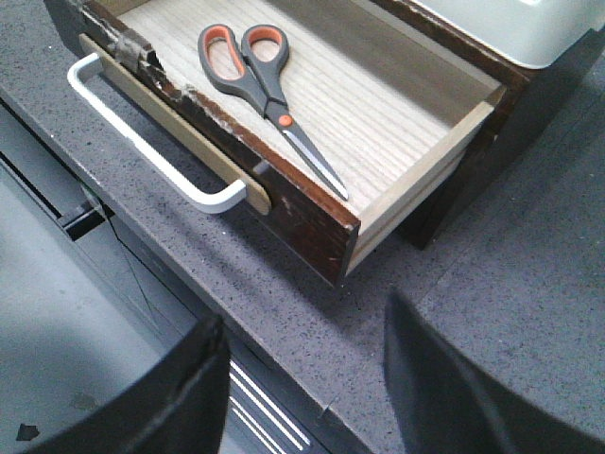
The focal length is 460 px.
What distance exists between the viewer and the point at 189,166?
47.1 centimetres

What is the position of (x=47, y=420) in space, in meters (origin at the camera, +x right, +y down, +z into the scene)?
(-0.605, 0.491, 1.128)

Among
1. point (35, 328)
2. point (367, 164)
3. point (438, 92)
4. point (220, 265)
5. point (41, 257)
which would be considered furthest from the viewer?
point (41, 257)

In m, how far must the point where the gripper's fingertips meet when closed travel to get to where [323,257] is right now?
0.163

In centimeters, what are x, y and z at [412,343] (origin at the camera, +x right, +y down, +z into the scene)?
(2.2, 2.5, 9.2)

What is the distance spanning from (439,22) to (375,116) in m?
0.089

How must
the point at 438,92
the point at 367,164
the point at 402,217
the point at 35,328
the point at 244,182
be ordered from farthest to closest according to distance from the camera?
the point at 35,328 > the point at 438,92 > the point at 367,164 > the point at 402,217 > the point at 244,182

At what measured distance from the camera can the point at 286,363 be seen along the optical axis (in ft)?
1.245

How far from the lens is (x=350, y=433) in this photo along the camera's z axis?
363 mm

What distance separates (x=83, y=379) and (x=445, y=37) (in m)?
1.211

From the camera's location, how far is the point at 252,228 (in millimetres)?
446

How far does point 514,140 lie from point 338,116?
0.495ft

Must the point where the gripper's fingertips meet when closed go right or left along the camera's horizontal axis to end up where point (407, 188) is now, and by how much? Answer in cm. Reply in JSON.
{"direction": "right", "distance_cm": 6.0}

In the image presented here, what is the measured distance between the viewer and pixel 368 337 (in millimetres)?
398

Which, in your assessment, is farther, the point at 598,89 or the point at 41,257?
the point at 41,257

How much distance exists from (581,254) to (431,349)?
45.2cm

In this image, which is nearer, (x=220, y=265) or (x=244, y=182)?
(x=244, y=182)

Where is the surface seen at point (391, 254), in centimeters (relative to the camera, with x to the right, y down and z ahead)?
(8.8, 3.7, 44.3)

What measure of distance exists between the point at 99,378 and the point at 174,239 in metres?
0.934

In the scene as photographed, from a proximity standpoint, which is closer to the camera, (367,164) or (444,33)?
(444,33)

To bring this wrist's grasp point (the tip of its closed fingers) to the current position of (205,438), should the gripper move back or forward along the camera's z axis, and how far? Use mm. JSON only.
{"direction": "back", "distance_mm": 28}

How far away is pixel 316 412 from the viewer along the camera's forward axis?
1.314 ft

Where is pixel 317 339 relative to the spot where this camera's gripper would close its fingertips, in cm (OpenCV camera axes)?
(1.2, 7.2, 27.6)

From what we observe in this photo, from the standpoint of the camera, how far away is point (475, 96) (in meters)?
0.379

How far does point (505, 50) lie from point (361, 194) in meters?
0.124

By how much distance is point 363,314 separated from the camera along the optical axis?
0.408 meters

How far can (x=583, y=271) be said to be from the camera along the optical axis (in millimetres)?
452
